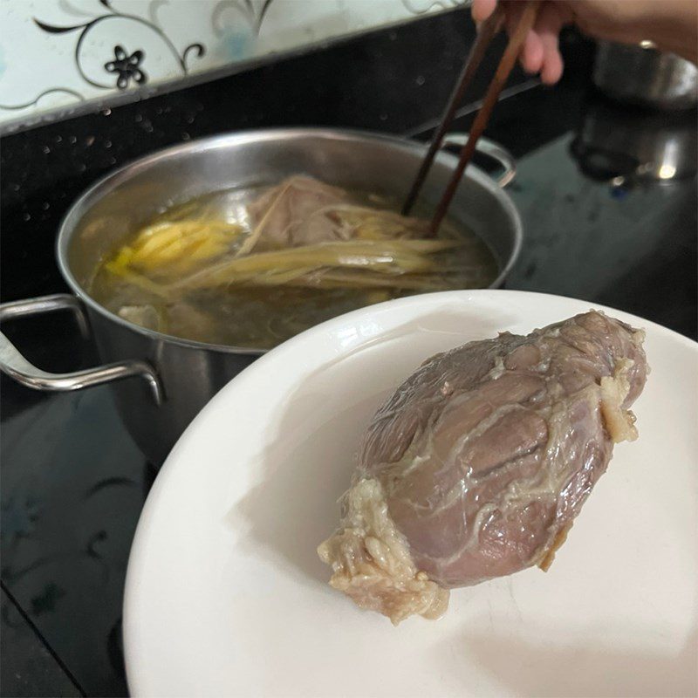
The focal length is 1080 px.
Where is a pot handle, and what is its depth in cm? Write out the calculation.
Location: (489, 152)
Opposite edges: (447, 133), (516, 171)
Span in pixels = sqrt((516 - 447)**2 + (171 - 133)**2) = 79 px
Real span ~ 4.5 cm
Distance = focal length * real span / span in pixels = 1080 * 4.5 / 79 = 61.5 cm
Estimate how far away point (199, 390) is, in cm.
48.8
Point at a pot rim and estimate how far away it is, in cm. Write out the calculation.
Location: (220, 144)
Opposite edges: (56, 238), (485, 175)
Span in pixels = sqrt((485 - 56)**2 + (238 - 175)**2) = 434 px
Real span ~ 23.3 cm
Distance = focal length * real span / span in pixels = 1080 * 23.3 / 434 = 58.0 cm
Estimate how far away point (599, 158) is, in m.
0.805
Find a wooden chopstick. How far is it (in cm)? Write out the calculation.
Location: (455, 99)
Opposite edges: (403, 215), (499, 5)
Span in pixels = sqrt((499 - 403)**2 + (215 - 5)**2) = 231 px
Real span ~ 12.5 cm
Distance = focal length * real span / span in pixels = 1080 * 12.5 / 231 = 58.4 cm
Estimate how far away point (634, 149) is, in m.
0.813
